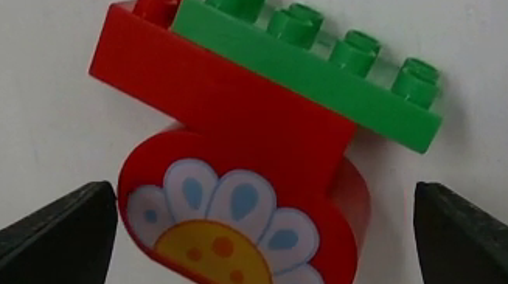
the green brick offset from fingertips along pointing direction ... 1.0 centimetres
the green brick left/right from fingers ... 1.9 centimetres to the right
